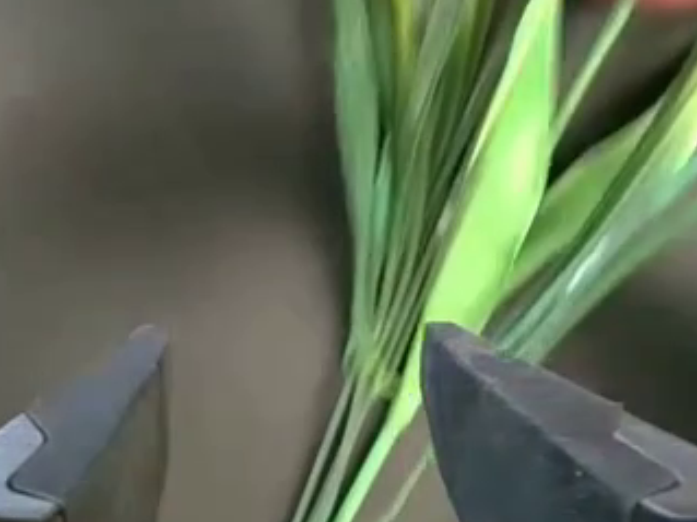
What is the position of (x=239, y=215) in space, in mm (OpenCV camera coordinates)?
(-27, -11, 169)

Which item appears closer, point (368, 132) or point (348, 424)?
point (368, 132)

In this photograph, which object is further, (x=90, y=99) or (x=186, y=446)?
(x=186, y=446)

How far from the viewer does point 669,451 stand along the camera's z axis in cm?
7.3

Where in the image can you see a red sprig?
(470, 180)

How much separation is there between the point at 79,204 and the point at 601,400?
0.123 meters

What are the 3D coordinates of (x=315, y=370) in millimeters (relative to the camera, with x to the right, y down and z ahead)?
(-9, 28, 183)

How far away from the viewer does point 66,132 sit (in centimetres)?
15.6

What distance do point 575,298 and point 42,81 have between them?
0.140 meters

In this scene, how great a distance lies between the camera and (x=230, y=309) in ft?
0.572

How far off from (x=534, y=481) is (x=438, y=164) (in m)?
0.101

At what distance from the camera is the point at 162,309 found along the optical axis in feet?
0.563

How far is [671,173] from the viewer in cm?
18.4

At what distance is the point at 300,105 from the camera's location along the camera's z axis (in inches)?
6.45

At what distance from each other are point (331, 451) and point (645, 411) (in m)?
0.086

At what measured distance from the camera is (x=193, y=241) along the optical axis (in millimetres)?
168

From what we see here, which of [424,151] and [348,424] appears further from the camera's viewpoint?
[348,424]

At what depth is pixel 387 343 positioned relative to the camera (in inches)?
7.14
